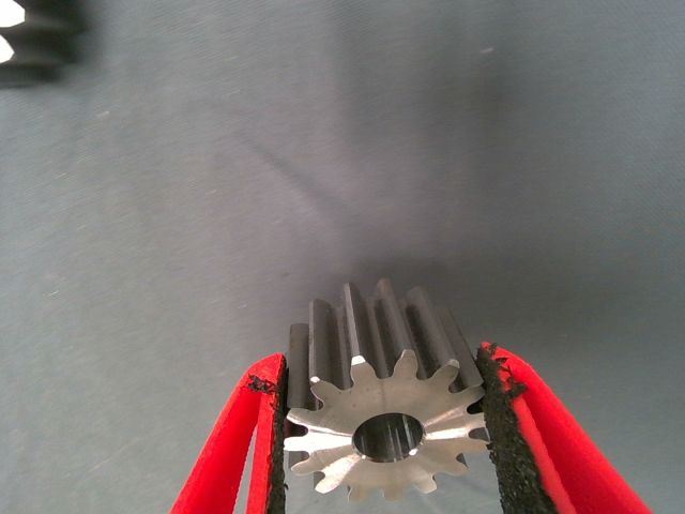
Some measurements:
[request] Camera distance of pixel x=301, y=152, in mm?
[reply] 123 mm
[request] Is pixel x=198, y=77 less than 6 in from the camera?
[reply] yes
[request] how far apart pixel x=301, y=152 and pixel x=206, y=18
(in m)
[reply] 0.042 m
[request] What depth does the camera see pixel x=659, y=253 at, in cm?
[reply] 15.2 cm
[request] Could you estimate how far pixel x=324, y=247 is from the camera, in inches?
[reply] 5.4 in
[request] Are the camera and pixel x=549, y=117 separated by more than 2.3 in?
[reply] yes
